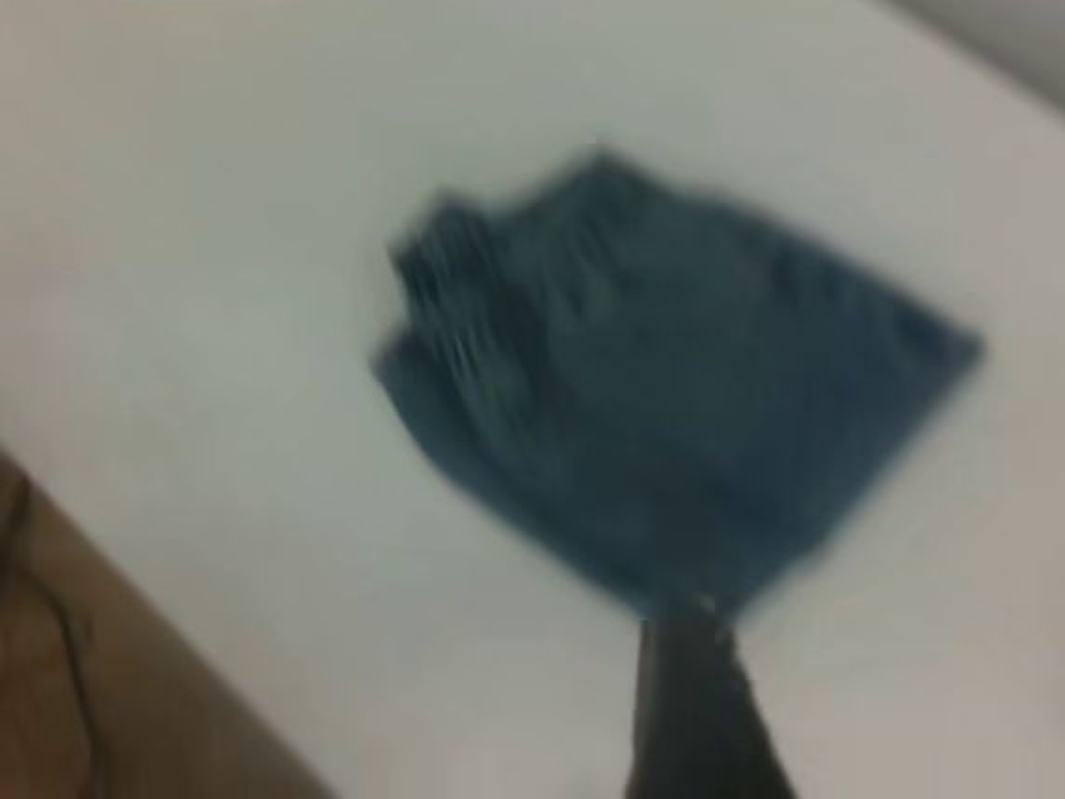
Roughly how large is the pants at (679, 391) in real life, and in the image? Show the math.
Real size ≈ 28.4 cm
Edges: (418, 227), (855, 502)
Size in the image = √((855 − 418)² + (502 − 227)²) = 516 px
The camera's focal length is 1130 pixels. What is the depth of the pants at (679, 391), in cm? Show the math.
Distance from the camera = focal length × real size / size in the image = 1130 × 28.4 / 516 = 62.2 cm
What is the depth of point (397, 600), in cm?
58.9
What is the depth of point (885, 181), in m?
0.653
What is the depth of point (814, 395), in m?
0.603
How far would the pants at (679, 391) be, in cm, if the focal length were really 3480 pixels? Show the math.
Distance from the camera = focal length × real size / size in the image = 3480 × 28.4 / 516 = 191.5 cm
